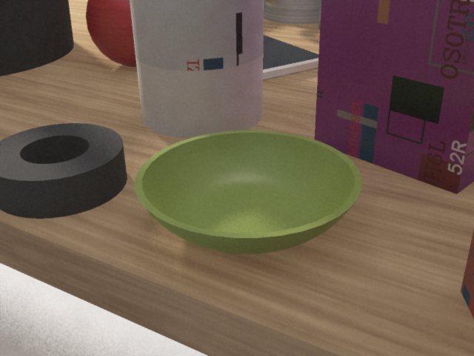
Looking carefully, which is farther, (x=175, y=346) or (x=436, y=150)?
(x=175, y=346)

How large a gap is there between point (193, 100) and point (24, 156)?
0.094 m

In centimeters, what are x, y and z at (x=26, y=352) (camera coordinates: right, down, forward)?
(-51.9, 43.0, 139.5)

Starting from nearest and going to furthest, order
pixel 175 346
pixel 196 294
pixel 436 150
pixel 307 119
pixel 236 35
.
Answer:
pixel 196 294 < pixel 436 150 < pixel 236 35 < pixel 307 119 < pixel 175 346

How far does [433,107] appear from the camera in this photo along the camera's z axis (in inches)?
10.07

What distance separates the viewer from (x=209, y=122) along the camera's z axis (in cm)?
32.0

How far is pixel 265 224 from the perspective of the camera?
0.236m

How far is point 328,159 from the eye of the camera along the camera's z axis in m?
0.255

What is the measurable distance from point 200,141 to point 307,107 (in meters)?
0.118

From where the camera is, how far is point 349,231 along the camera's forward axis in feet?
0.779

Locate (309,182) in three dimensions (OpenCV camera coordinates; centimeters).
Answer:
(3.3, 0.2, 25.7)

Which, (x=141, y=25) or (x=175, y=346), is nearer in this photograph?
(x=141, y=25)

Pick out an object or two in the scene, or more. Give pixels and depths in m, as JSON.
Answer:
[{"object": "bowl", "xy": [248, 190], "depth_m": 0.262}]

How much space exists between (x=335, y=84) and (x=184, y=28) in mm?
83

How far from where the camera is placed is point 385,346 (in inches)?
7.07

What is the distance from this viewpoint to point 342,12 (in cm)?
27.3

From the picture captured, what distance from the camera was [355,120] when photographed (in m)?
0.290

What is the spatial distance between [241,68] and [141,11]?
6.2 centimetres
